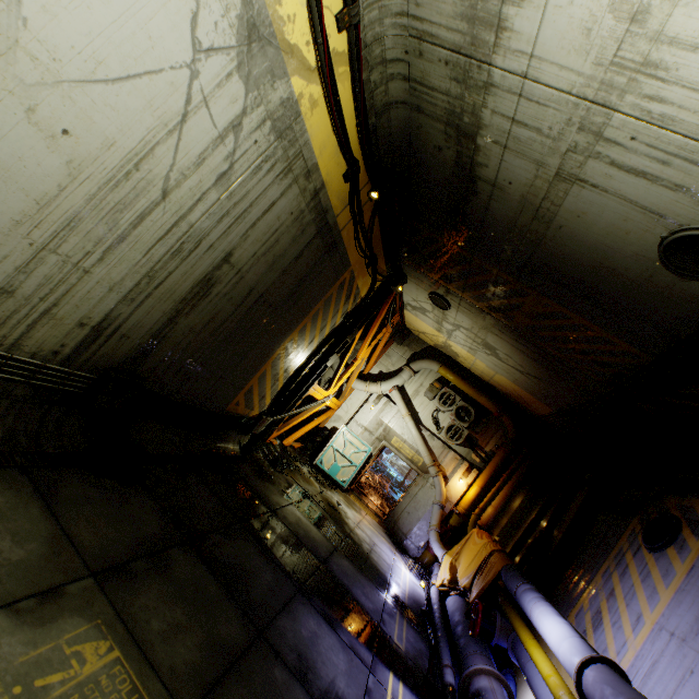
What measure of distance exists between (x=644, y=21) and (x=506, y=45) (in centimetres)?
136

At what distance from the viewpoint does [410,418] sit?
47.1 feet

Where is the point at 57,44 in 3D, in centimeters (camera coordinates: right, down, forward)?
(-220, -230, 263)

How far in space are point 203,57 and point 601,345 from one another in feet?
27.2

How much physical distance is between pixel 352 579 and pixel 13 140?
8588 mm

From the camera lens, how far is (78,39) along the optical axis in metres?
2.70

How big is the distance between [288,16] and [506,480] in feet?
44.5

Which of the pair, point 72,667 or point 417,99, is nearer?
point 72,667

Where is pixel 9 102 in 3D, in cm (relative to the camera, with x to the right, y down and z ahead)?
(-255, -186, 262)

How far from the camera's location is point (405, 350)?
52.0 ft

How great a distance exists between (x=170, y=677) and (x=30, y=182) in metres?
4.46

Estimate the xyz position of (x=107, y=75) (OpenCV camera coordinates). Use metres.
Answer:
(-2.05, -2.32, 2.96)

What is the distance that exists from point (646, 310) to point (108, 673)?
26.7 feet

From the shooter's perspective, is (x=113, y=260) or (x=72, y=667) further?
(x=113, y=260)

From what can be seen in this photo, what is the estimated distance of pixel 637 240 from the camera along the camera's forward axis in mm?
4910

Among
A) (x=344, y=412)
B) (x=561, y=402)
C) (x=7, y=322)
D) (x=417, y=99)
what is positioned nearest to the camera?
(x=7, y=322)

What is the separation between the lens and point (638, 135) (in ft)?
12.8

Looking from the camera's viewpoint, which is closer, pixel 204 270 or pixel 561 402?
pixel 204 270

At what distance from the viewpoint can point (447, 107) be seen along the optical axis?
5.26 m

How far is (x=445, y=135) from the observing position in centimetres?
572

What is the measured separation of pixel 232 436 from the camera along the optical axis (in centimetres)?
886

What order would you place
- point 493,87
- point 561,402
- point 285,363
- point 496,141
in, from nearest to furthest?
point 493,87
point 496,141
point 285,363
point 561,402

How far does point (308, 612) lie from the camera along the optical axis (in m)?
5.37
